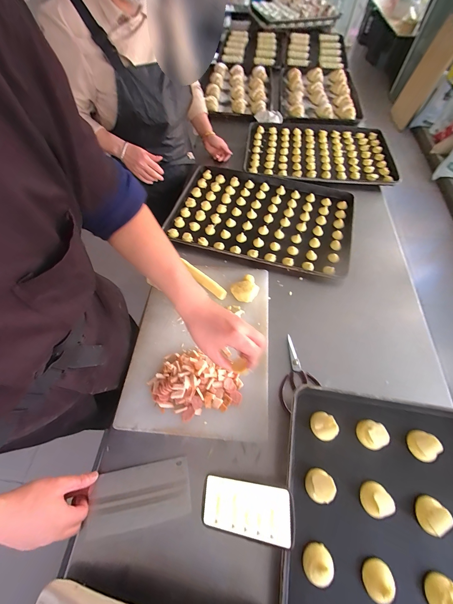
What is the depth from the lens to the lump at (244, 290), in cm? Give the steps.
Opposite edges: (231, 293), (254, 277)
Actual size across the view ≈ 7.7 cm
Size in the image = √((254 - 231)² + (293 - 277)²) = 28 px
Focal length ≈ 240 px
Depth = focal length × actual size / size in the image = 240 × 7.7 / 28 = 66.0 cm
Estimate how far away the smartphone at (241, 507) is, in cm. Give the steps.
Opposite edges: (203, 504), (291, 521)
Actual size across the view ≈ 15.7 cm
Size in the image = √((291 - 203)² + (521 - 504)²) = 90 px
Depth = focal length × actual size / size in the image = 240 × 15.7 / 90 = 41.9 cm
